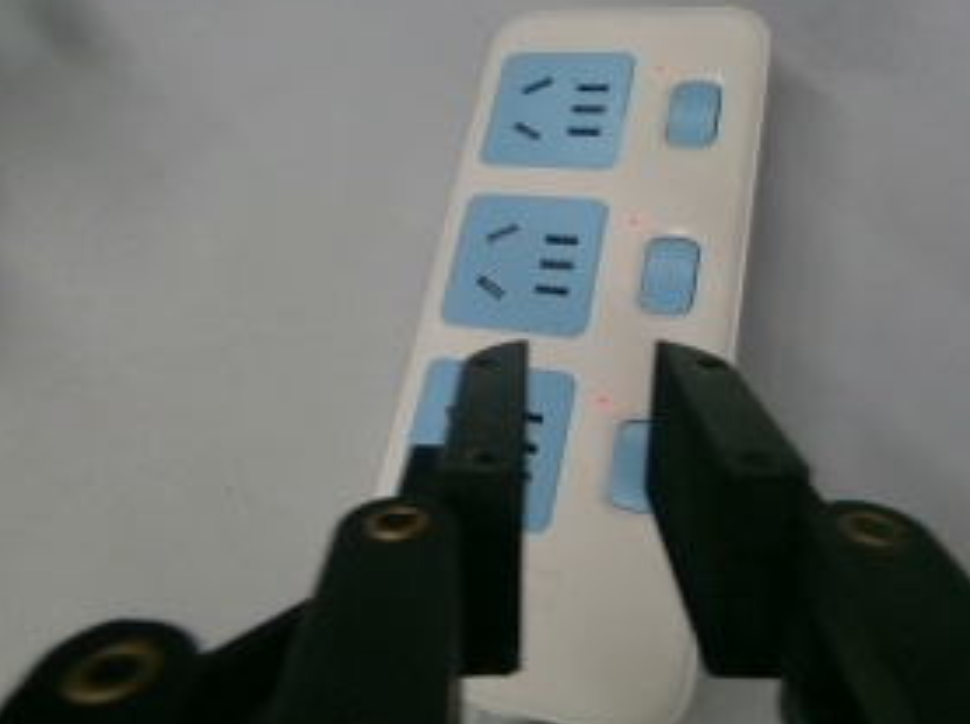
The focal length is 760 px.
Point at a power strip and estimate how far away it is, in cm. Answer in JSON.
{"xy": [597, 243], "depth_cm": 16.9}
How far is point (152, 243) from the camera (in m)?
0.244
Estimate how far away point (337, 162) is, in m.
0.236
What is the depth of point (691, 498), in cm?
8.3
